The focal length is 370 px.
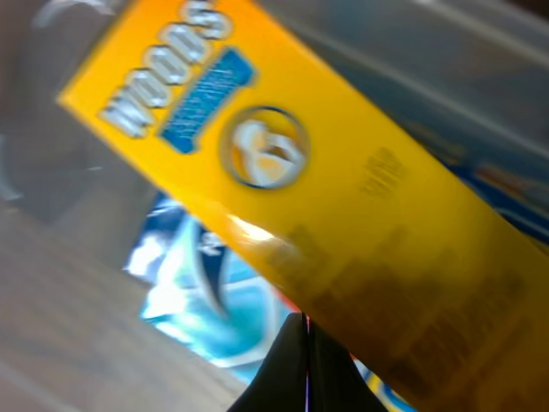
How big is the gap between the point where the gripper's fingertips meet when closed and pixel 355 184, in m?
0.046

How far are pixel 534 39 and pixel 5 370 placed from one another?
0.941 feet

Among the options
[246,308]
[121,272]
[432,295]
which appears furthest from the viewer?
[121,272]

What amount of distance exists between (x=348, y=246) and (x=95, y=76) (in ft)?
0.199

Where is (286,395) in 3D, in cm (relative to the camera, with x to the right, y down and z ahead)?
(0.2, 2.9, 5.7)

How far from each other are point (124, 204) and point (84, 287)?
0.152 feet

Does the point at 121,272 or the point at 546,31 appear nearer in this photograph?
the point at 546,31

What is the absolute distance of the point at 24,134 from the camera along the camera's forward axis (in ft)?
0.608

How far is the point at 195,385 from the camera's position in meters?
0.177

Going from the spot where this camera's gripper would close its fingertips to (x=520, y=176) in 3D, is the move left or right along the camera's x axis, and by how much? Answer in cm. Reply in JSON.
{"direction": "right", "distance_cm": 9.0}

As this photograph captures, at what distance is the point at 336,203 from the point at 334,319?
0.022 metres

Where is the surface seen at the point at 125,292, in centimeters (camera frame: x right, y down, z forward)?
(-6.9, 4.1, 18.1)

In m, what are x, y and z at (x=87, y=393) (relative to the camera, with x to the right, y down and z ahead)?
(-0.091, 0.092, 0.190)

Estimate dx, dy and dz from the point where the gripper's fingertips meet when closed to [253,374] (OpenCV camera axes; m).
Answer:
(-0.016, 0.026, 0.038)

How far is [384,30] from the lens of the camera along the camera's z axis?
14.6cm

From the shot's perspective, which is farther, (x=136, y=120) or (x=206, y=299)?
(x=206, y=299)

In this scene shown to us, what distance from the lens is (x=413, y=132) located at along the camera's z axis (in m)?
0.146

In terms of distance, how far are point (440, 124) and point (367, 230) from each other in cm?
9.8

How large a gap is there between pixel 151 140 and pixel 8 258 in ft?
0.533

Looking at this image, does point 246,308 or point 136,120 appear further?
point 246,308

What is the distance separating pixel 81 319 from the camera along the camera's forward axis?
18.7 centimetres

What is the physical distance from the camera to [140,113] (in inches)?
2.99

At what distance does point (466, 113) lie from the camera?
0.142m

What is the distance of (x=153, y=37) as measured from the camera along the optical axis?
0.075m

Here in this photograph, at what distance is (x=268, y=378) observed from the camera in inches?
2.45

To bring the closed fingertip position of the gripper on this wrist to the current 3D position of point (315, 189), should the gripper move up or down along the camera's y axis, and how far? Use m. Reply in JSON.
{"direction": "up", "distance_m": 0.038}

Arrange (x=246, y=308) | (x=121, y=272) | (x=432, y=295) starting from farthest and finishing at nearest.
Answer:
(x=121, y=272) → (x=246, y=308) → (x=432, y=295)
